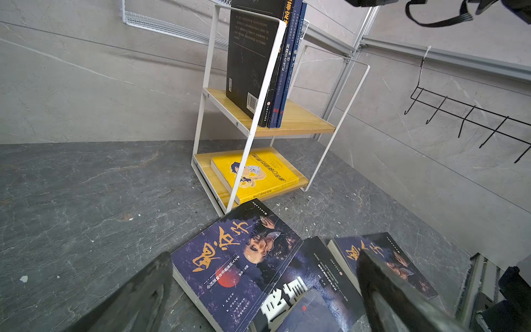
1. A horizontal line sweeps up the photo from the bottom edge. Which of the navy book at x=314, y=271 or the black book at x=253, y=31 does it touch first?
the navy book
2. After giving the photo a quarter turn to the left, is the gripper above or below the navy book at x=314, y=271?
below
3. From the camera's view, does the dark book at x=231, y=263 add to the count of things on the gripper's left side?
yes
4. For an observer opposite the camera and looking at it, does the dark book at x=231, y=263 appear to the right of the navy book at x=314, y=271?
yes
